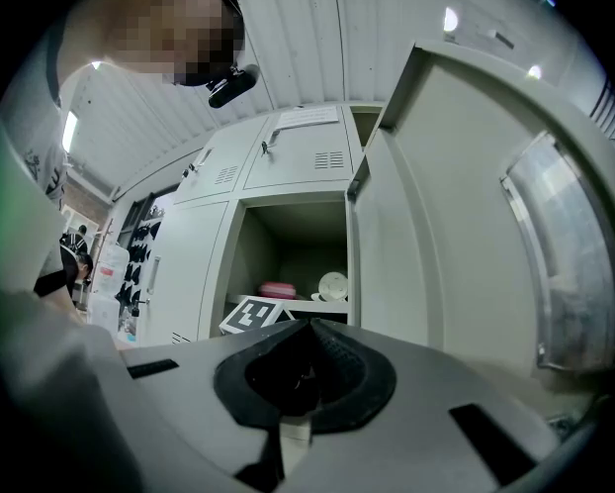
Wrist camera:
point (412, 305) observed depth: 92 mm
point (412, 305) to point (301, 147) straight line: 427 mm
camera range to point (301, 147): 364 mm
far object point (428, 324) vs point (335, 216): point (335, 216)
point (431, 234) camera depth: 96 mm
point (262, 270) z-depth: 484 mm
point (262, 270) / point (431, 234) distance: 468 mm
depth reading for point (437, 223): 91 mm
